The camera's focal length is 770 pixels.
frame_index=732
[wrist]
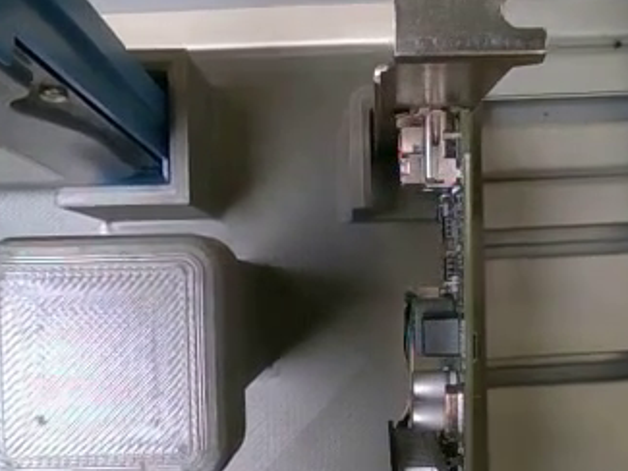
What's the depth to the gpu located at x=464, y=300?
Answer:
6.0 inches
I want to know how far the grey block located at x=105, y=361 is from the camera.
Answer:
3.4 inches
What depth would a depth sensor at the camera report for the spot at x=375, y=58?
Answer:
9.1 inches
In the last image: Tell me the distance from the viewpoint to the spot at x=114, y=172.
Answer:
7.7 inches
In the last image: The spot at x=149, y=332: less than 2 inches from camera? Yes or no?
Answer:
no
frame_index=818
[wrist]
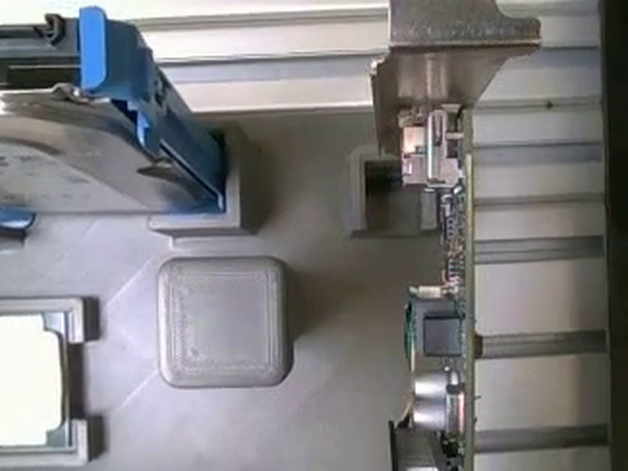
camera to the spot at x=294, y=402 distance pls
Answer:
12.0 inches
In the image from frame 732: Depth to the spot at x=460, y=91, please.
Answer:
5.8 inches
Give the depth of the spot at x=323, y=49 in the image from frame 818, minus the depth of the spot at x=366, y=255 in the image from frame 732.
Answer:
3.7 inches
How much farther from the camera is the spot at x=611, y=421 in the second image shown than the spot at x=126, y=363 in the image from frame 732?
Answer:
7.8 inches
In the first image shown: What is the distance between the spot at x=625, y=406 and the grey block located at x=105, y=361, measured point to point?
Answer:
7.2 inches
